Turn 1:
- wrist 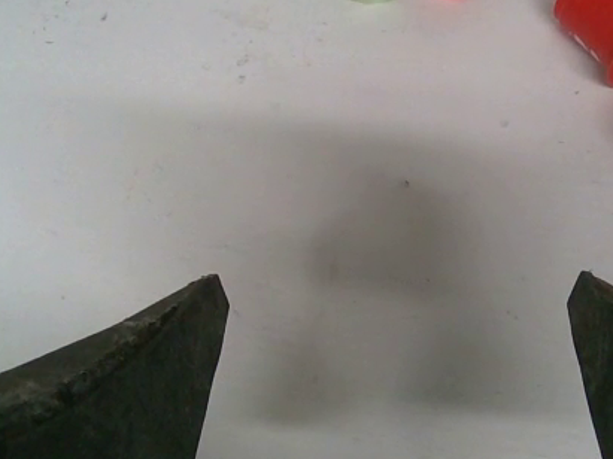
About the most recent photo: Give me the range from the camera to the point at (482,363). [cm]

19.3 cm

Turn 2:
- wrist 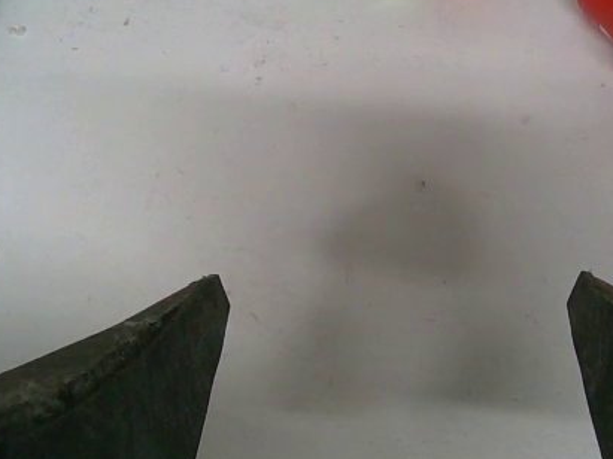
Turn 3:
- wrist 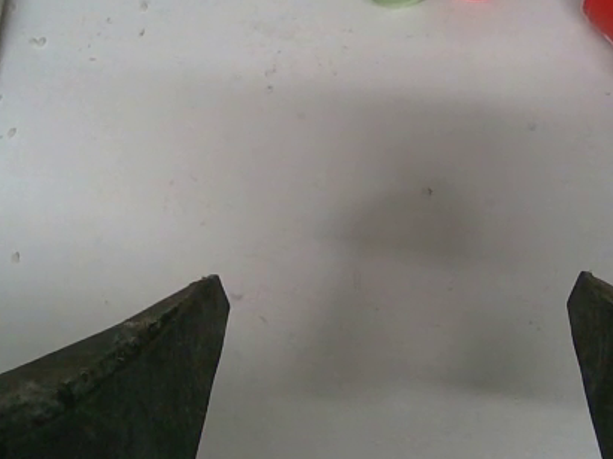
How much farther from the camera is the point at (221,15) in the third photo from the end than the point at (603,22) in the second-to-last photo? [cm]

5.0 cm

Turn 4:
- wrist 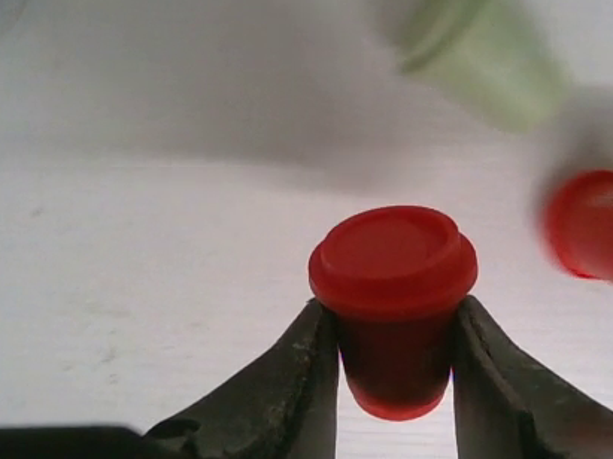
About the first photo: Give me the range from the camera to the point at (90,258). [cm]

22.4 cm

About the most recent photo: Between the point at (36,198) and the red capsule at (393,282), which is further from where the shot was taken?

The point at (36,198)

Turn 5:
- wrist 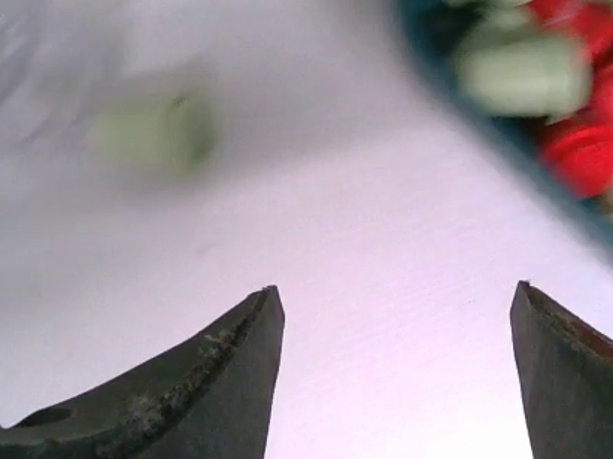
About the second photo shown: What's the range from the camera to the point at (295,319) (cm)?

20.8 cm

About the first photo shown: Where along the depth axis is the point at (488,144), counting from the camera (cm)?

21.4 cm

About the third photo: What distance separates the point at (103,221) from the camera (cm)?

24.5 cm

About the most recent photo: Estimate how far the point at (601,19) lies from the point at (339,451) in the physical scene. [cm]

21.8 cm

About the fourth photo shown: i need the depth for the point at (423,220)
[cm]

13.2 cm

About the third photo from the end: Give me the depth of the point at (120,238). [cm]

24.2 cm

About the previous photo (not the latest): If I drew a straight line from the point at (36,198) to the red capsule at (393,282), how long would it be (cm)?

12.7 cm

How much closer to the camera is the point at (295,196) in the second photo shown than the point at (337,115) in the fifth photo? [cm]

4.9 cm

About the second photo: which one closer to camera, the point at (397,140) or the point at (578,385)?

The point at (578,385)

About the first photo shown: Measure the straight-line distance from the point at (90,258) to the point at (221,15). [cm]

11.1 cm

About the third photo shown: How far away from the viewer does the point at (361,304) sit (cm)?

21.0 cm

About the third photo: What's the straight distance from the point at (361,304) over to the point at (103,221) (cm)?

11.2 cm

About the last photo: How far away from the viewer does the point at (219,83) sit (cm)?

27.3 cm

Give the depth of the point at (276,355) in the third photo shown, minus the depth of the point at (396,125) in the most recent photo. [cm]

-5.2 cm

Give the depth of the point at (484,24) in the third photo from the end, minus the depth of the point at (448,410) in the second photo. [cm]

3.5 cm

